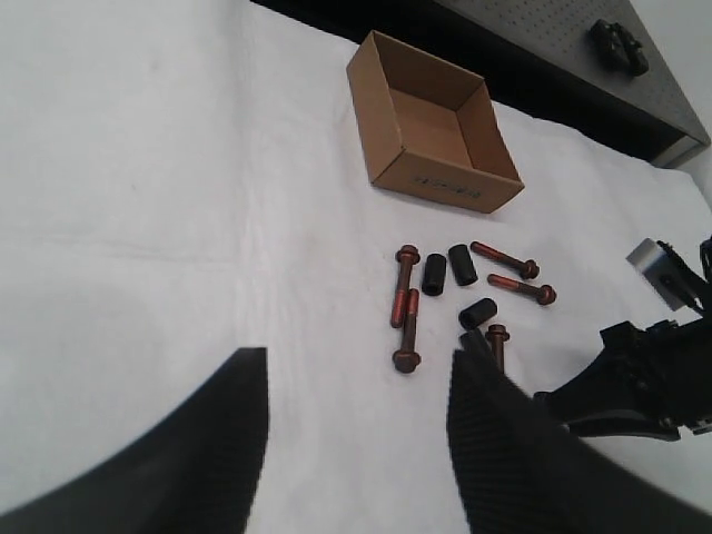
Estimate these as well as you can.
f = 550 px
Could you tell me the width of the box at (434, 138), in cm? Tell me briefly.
Just about 17.2 cm.
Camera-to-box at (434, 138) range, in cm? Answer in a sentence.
It's roughly 57.4 cm from the lens.
